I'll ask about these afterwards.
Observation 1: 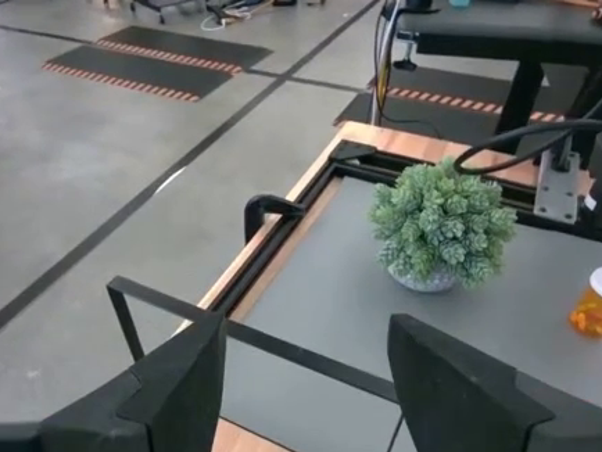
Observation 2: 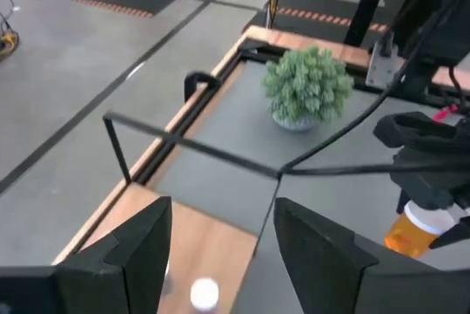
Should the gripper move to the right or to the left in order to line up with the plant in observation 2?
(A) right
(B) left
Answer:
(A)
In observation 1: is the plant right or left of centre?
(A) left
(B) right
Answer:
(B)
